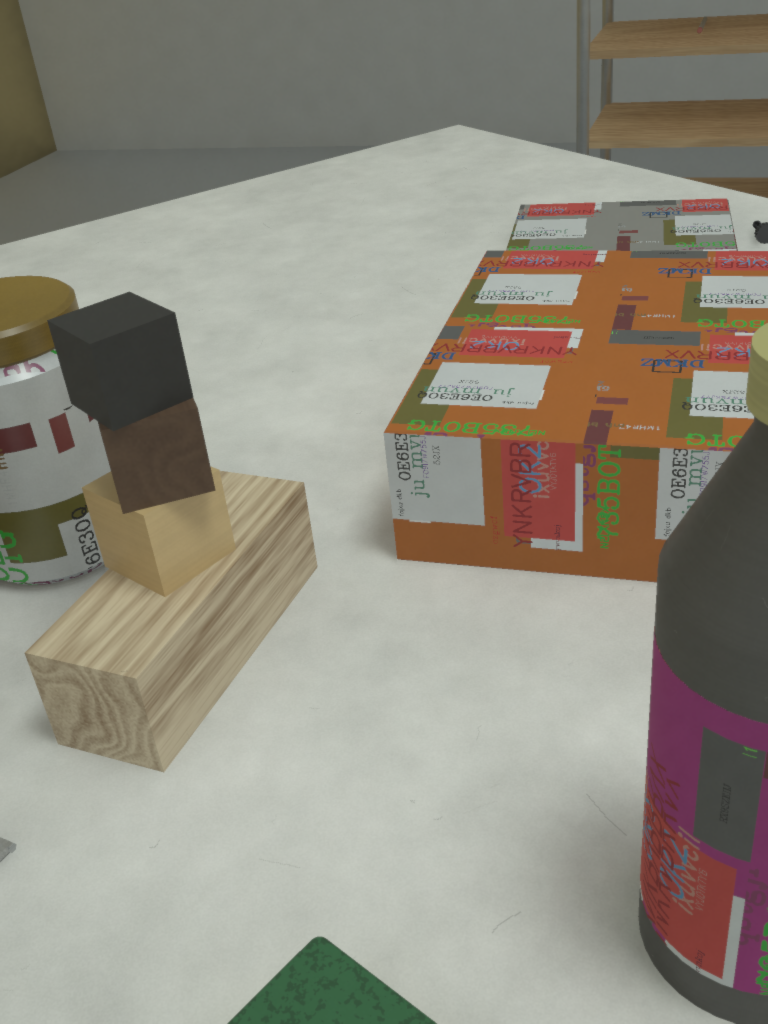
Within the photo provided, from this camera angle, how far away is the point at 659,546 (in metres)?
0.428

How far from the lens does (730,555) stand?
216mm

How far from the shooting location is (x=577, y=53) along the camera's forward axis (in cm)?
165.0

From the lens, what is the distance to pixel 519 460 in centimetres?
42.4

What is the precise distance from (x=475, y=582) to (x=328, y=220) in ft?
1.747

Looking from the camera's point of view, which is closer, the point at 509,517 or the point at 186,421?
the point at 186,421

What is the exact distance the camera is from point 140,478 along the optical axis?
365 mm

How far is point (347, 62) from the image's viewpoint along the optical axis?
3408mm

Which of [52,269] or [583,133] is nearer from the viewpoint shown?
[52,269]

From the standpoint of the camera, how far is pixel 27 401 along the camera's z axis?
429 mm

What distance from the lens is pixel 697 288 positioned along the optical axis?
528 millimetres

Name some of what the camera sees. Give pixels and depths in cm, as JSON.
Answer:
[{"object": "bolt", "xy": [761, 231], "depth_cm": 74.7}]

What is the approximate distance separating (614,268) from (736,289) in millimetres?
68

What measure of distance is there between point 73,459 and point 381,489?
0.150 meters

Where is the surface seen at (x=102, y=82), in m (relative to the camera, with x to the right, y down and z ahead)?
(-0.995, -1.518, 3.717)

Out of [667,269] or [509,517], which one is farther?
[667,269]

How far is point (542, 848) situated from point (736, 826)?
0.102 m

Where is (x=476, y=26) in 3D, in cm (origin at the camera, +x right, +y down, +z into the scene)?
(28.4, -148.9, 322.4)
